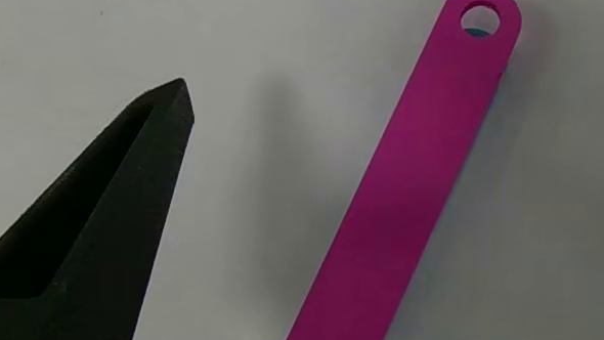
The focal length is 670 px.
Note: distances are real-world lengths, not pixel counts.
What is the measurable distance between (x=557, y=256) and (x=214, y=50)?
10.2 cm

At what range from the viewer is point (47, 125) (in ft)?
0.613

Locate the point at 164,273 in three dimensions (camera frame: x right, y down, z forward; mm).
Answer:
(-33, 25, 173)

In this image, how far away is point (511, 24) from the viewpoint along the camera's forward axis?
15.4 cm

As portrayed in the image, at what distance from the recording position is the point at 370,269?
15.2cm

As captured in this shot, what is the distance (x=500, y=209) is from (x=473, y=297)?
2.2cm

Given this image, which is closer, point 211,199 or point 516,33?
point 516,33

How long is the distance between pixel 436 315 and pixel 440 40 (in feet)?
0.216

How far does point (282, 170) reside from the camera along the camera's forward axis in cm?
17.1

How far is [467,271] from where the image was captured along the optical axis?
158mm

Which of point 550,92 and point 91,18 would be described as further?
point 91,18

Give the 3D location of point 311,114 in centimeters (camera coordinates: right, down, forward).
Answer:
(0.3, -1.4, 17.2)

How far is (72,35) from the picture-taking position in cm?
19.0

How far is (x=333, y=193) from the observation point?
6.60 inches

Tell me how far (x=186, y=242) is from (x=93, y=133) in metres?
0.039

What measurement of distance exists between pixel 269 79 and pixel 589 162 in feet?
0.275

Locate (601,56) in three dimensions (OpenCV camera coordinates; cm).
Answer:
(7.6, -2.8, 15.9)

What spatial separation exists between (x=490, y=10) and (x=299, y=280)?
3.28 inches

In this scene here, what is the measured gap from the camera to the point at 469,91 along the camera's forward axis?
0.154 meters

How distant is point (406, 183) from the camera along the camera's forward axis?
0.154m
